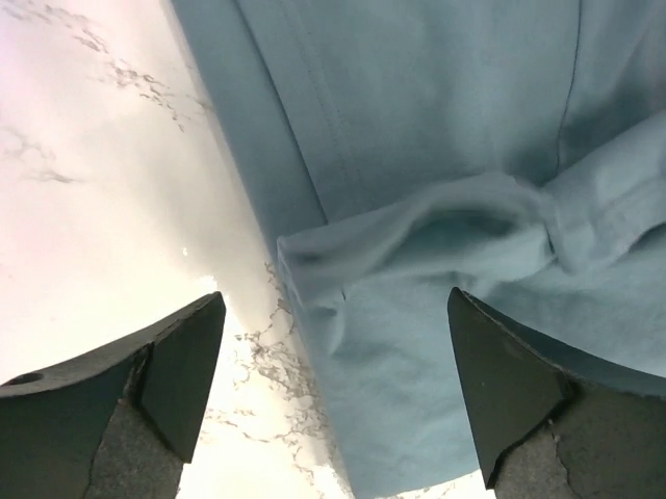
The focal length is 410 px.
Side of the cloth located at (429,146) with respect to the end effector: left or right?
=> Right.
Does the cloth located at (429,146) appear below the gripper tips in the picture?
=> No.
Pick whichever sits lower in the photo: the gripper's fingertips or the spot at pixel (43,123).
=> The gripper's fingertips.
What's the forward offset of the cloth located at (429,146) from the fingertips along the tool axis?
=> Around 10.4 centimetres.
